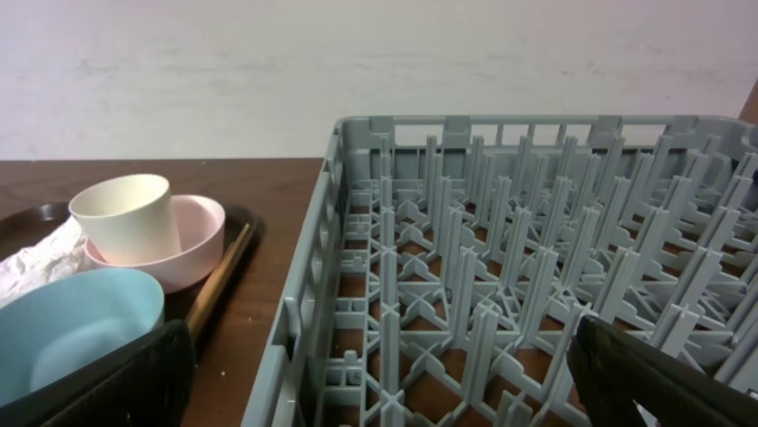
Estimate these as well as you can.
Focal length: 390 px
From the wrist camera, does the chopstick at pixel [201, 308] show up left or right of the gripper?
Left.

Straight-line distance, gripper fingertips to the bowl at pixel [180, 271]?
0.287m.

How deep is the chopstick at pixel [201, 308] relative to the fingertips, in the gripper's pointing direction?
0.177m.

